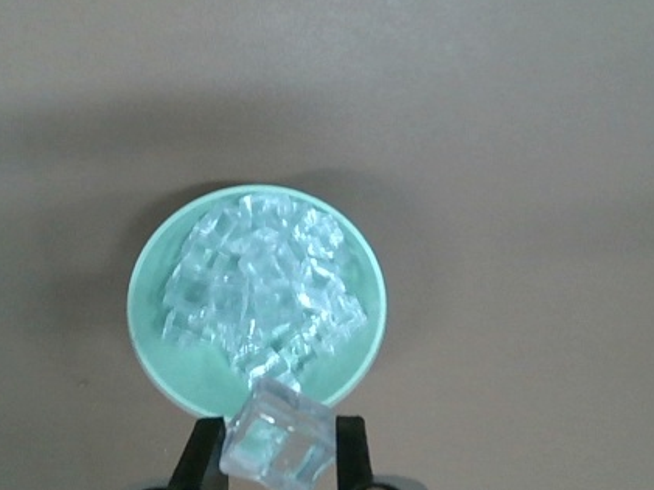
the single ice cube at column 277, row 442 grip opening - 0.030 m
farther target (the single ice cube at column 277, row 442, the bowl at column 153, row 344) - The bowl
